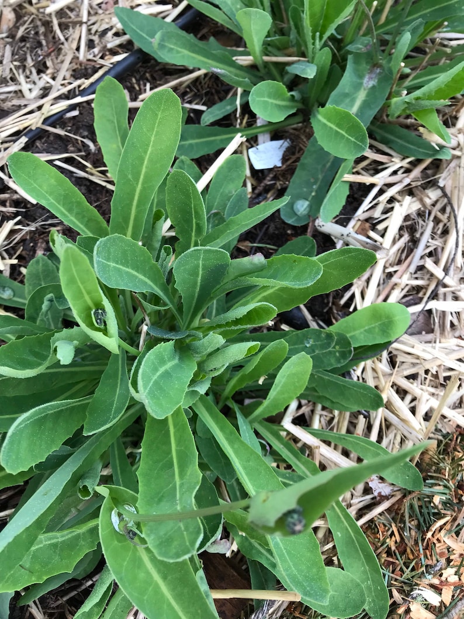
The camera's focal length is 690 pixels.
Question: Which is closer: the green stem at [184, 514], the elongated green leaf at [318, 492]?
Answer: elongated green leaf

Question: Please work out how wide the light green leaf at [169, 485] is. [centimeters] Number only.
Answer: 3.3

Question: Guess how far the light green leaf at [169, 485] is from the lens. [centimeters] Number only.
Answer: 38.5

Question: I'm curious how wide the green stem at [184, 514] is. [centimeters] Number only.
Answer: 0.3

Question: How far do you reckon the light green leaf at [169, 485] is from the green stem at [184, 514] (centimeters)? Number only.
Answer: 8.1

